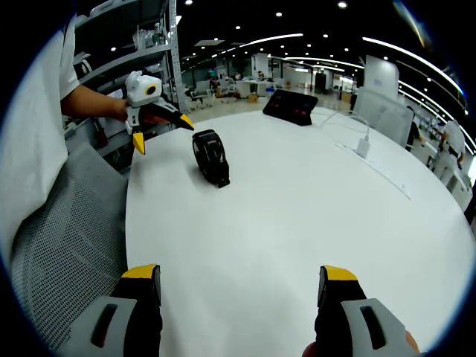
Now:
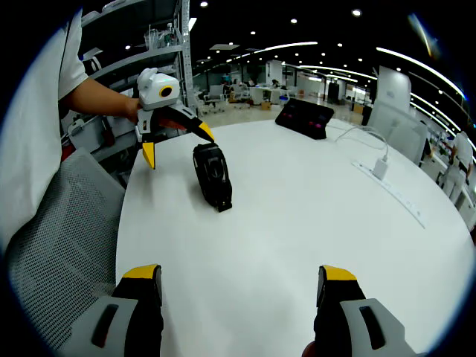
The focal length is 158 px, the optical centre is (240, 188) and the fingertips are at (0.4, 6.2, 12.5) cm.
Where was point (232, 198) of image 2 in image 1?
[229, 175]
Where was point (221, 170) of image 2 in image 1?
[219, 151]
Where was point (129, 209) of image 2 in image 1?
[133, 197]
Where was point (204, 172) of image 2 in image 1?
[204, 153]
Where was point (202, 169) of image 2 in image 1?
[202, 151]
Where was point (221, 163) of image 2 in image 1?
[219, 145]
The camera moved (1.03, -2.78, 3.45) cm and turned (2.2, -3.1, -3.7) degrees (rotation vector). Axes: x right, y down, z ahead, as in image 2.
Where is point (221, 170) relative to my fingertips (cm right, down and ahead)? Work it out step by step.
Match in image 1: (219, 151)
Lens distortion: too large to triangulate
Depth: about 23.5 cm
Right of the camera = (x - centre x) * depth / focal length = (221 - 240) * 23.5 / 158 = -2.8 cm
Down from the camera = (y - centre y) * depth / focal length = (170 - 188) * 23.5 / 158 = -2.7 cm
Offset = (right, down, depth) - fingertips = (-2.8, -2.7, 23.5) - (0.4, 6.2, 12.5) = (-3.2, -8.9, 11.0) cm
Between the fingers? no
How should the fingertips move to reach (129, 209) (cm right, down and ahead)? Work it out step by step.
Match in image 1: (133, 197)
Lens distortion: too large to triangulate
Depth: about 25.4 cm
Right of the camera: about -22.0 cm
Down from the camera: about 4.1 cm
Offset = (right, down, depth) - fingertips = (-22.0, 4.1, 25.4) - (0.4, 6.2, 12.5) = (-22.4, -2.1, 12.9) cm
Between the fingers? no
